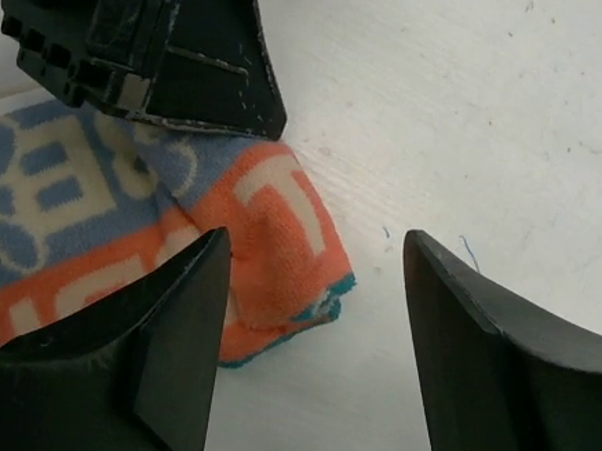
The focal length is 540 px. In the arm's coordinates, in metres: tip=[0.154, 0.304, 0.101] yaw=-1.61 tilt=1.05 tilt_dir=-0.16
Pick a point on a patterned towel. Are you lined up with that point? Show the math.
Patterned towel: at (17, 207)
Spot straight below the gripper: (291, 249)
Offset right in the picture ≈ -0.102 m
Offset up in the picture ≈ 0.016 m
Picture right, in the arm's axes = (cos(yaw), sin(yaw)) = (cos(-1.61), sin(-1.61)) = (-0.039, -0.999)
Picture up, in the arm's axes = (-sin(yaw), cos(yaw)) = (0.999, -0.039)
Move = offset right × picture right + offset up × picture up = -0.102 × (-0.039, -0.999) + 0.016 × (0.999, -0.039) = (0.020, 0.101) m
New position = tip + move = (0.154, 0.304) + (0.020, 0.101) = (0.174, 0.405) m
Length of the move = √(0.020² + 0.101²) = 0.103 m
Lined up (within 0.02 m)? 0.103 ≥ 0.02, so no
